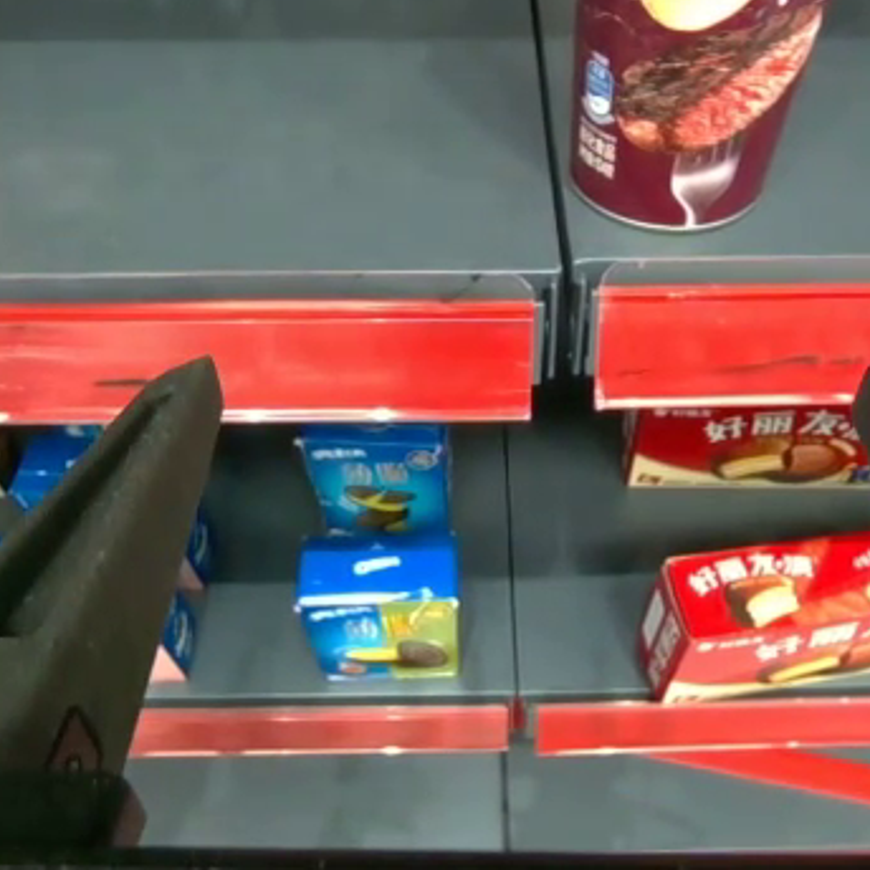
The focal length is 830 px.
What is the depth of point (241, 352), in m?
0.259
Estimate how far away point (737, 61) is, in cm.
22.3
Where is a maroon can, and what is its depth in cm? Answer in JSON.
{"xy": [699, 26], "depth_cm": 21.6}
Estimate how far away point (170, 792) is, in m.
0.837
